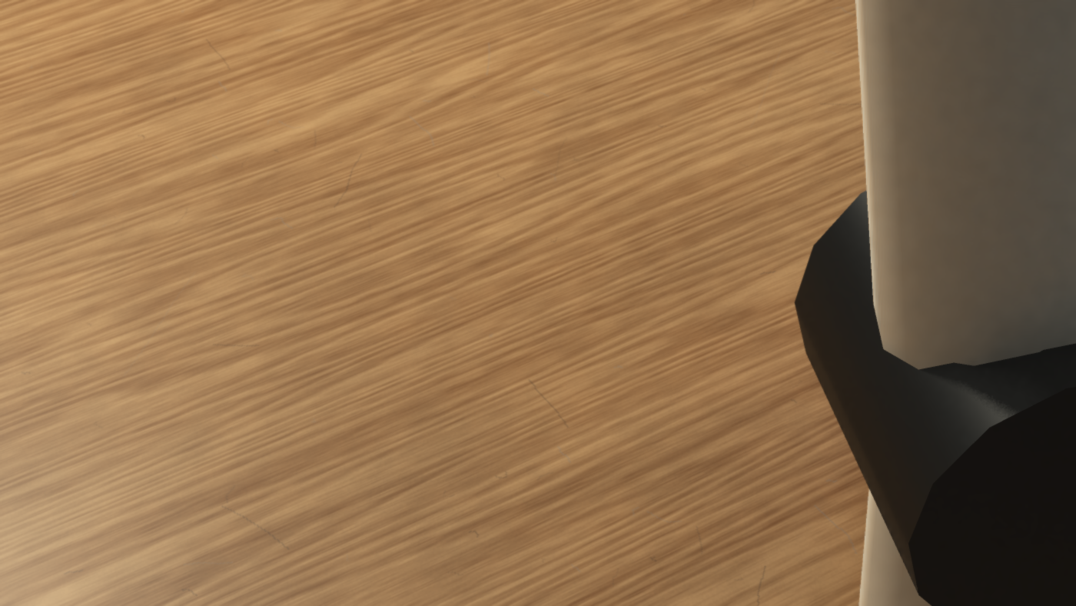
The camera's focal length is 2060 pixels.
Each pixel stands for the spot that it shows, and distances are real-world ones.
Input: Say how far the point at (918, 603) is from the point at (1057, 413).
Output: Roughly 3.1 inches.
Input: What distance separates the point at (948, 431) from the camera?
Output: Roughly 15.5 inches.
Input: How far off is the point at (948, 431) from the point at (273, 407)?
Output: Roughly 14.1 inches.
